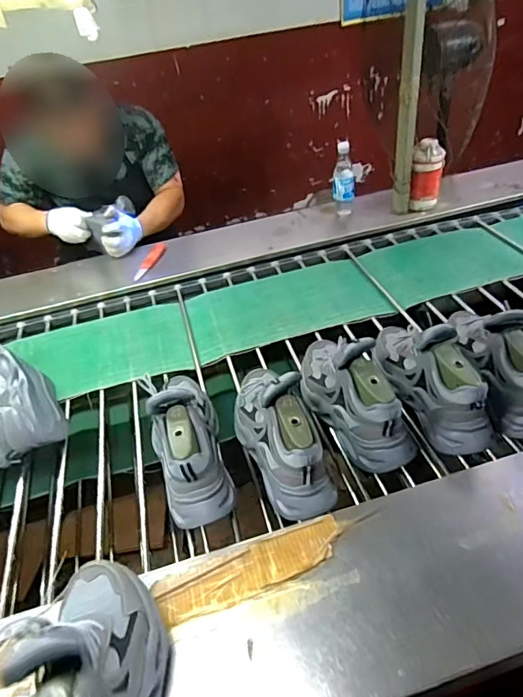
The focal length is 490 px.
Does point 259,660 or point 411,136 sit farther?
point 411,136

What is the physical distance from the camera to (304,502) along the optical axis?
0.741 metres

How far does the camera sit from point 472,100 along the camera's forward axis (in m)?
1.753

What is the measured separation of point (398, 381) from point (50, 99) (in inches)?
45.88

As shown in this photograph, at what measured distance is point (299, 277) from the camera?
129.8cm

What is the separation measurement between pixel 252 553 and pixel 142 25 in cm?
228.8

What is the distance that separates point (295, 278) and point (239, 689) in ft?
3.081

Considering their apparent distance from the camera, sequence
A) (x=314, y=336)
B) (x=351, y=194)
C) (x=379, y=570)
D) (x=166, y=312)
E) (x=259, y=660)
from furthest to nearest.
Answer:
(x=351, y=194), (x=166, y=312), (x=314, y=336), (x=379, y=570), (x=259, y=660)

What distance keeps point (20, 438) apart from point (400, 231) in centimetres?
115.1

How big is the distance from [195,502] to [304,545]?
0.567 ft

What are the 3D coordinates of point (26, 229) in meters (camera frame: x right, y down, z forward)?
(-0.740, -0.375, 1.543)

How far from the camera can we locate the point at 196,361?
109.5 centimetres

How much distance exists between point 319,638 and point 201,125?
2498 mm

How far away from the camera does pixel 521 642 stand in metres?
0.576

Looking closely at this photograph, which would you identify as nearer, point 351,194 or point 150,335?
point 150,335

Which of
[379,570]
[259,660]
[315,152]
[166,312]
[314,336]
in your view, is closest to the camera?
[259,660]

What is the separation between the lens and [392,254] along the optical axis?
1365 mm

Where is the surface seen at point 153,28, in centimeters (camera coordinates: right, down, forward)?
(-47.8, -141.2, 216.6)

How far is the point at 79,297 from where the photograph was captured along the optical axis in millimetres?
1363

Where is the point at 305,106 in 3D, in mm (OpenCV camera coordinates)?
(232, -1277, 2590)

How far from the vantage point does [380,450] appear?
77.9cm

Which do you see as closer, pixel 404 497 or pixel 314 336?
pixel 404 497

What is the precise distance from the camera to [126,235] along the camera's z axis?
141.0 cm
